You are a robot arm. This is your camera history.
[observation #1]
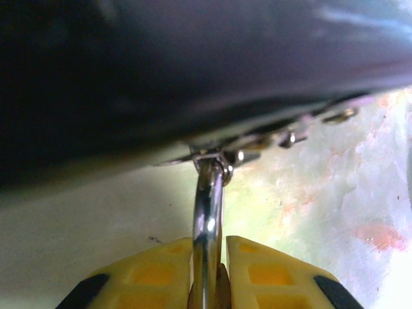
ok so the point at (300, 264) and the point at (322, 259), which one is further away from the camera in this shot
the point at (322, 259)
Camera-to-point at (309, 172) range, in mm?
155 millimetres
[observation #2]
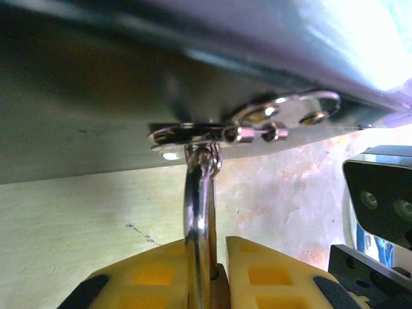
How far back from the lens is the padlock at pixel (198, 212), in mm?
59 millimetres
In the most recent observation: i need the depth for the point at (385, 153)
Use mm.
115 millimetres
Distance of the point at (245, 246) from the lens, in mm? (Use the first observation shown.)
81 millimetres
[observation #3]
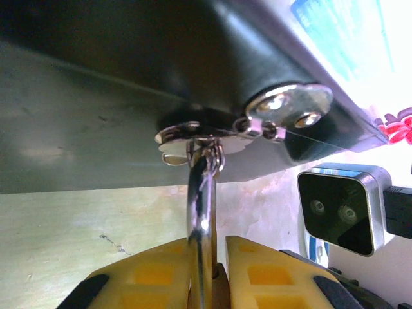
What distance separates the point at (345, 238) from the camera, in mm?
134 millimetres
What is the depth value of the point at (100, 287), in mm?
59 millimetres
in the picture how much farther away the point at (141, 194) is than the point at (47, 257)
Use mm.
40 millimetres
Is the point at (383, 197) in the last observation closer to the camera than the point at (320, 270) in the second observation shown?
no
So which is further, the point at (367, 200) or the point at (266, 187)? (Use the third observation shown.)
the point at (266, 187)
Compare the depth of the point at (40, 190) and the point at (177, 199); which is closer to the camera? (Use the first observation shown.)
the point at (40, 190)
